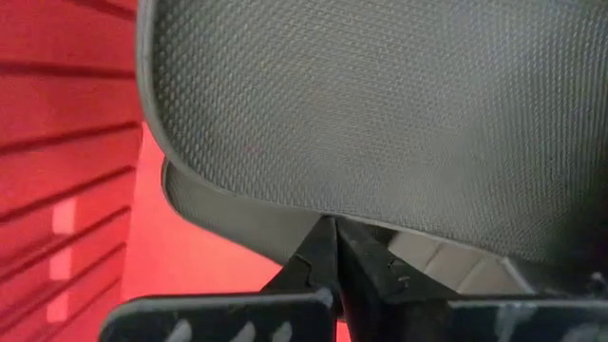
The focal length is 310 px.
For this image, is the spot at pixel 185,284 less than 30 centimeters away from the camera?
yep
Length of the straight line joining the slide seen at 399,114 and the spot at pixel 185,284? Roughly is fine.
19 centimeters
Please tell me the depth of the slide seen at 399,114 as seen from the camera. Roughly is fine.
12 centimeters
